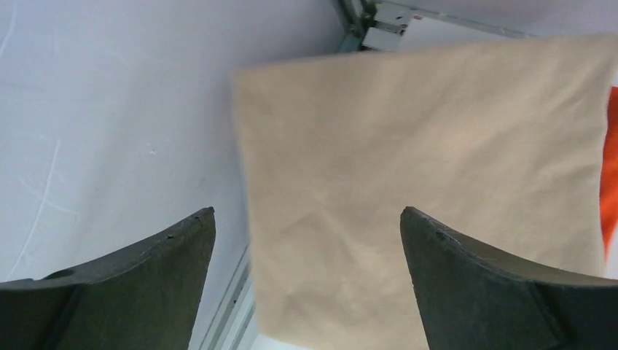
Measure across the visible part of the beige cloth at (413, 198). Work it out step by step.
Real size: about 26.6 cm
Edges: (249, 213), (599, 182)
Size in the image = sqrt((599 - 249)^2 + (213 - 182)^2) = 351 px
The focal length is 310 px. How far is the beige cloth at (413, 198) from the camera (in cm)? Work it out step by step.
Distance from the camera = focal length * real size / size in the image = 310 * 26.6 / 351 = 23.5 cm
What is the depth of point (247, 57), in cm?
25.9
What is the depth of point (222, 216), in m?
0.324
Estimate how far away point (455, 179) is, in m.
0.247
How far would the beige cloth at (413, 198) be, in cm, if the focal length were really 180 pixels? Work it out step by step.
Distance from the camera = focal length * real size / size in the image = 180 * 26.6 / 351 = 13.6 cm
